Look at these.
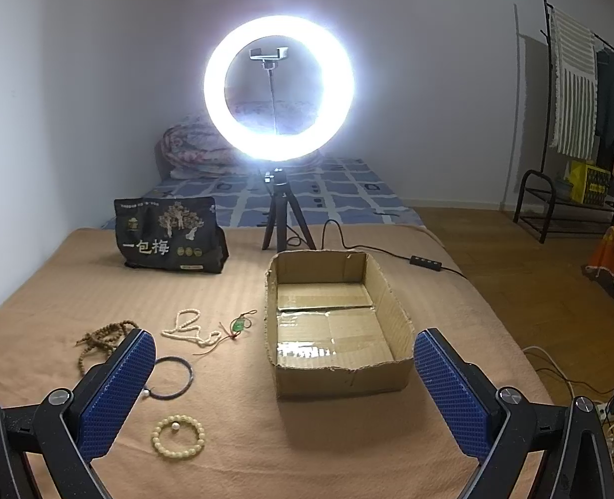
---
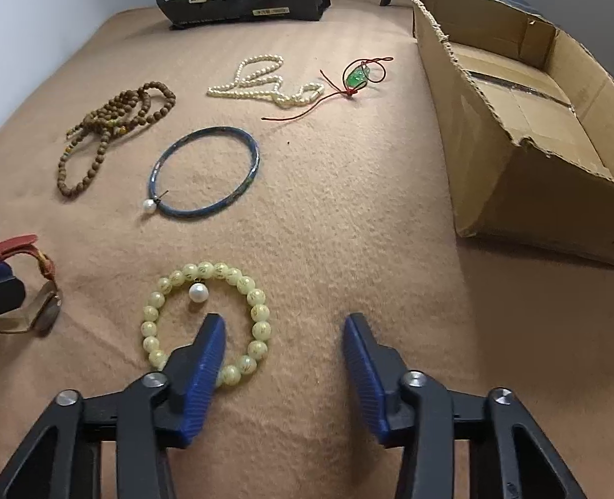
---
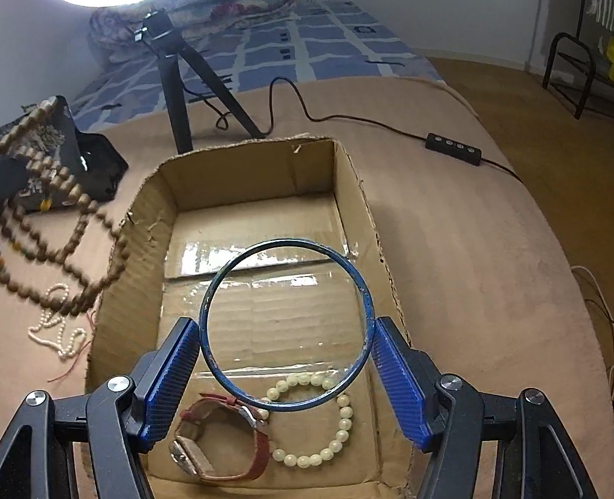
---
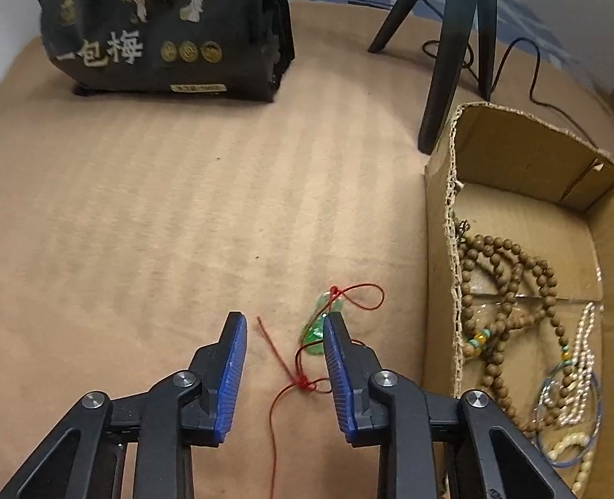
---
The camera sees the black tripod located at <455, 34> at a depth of 14.2 centimeters.
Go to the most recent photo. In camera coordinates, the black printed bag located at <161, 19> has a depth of 15.3 centimeters.
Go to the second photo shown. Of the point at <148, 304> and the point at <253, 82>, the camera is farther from the point at <253, 82>.
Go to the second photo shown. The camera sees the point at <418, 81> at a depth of 20.3 centimeters.
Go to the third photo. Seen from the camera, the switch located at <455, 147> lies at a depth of 30.8 centimeters.
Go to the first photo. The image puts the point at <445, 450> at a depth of 25.6 centimeters.
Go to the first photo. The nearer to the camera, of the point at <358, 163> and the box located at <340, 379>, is the box located at <340, 379>.
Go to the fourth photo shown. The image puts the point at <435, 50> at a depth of 25.0 centimeters.
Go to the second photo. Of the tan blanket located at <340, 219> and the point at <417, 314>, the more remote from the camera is the tan blanket located at <340, 219>.
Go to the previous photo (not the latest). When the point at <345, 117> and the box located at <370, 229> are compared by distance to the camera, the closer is the box located at <370, 229>.
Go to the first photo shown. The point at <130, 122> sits 95.7 centimeters from the camera.
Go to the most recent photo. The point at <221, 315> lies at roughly 14.8 centimeters from the camera.
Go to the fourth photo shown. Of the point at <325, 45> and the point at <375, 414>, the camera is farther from the point at <325, 45>.
